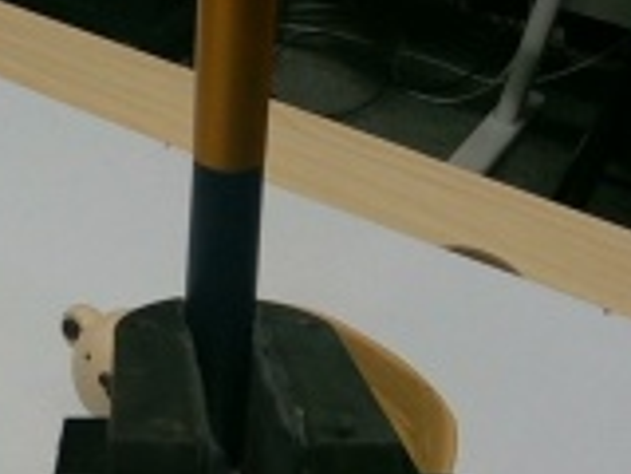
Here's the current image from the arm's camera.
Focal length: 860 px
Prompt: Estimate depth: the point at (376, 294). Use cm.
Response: about 34.6 centimetres

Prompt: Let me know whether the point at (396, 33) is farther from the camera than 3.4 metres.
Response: no

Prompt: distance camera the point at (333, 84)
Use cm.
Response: about 190.1 centimetres

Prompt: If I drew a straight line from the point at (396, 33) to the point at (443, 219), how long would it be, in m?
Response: about 1.667 metres

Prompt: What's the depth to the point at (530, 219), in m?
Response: about 0.440 metres

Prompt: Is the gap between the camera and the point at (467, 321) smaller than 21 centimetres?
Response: no

